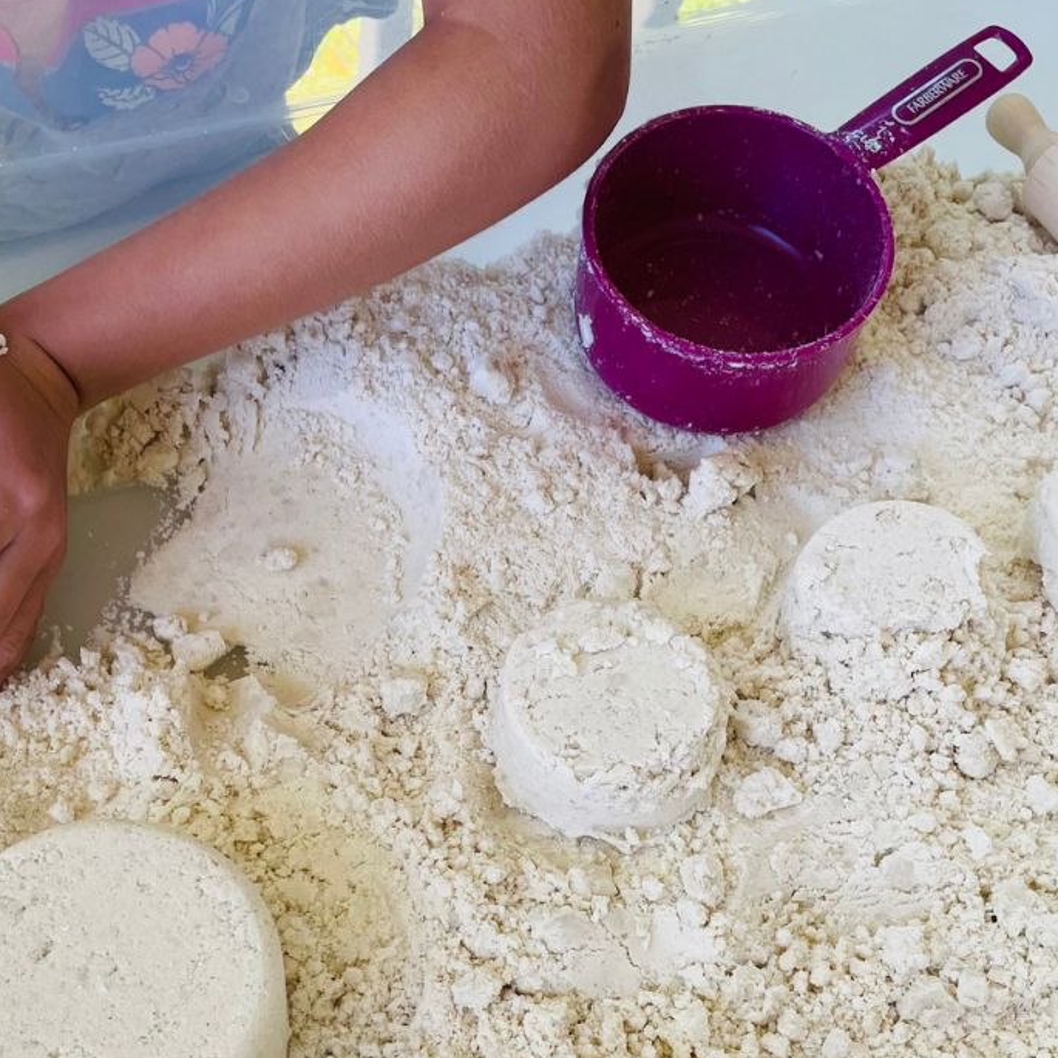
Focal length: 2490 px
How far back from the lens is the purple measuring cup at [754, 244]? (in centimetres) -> 85.8 cm
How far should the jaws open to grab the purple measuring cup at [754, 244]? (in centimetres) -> 10.2 cm
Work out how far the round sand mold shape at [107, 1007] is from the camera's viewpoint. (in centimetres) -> 67.7 cm
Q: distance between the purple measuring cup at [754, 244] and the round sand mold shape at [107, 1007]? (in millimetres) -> 365 mm
